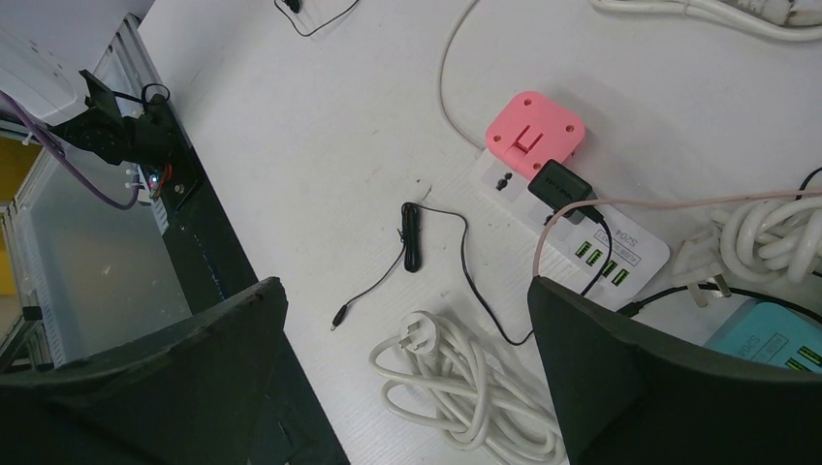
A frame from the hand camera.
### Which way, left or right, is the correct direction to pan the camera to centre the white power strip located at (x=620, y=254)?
right

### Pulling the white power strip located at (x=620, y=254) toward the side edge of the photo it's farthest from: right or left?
left

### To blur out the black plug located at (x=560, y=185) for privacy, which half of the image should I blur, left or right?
right

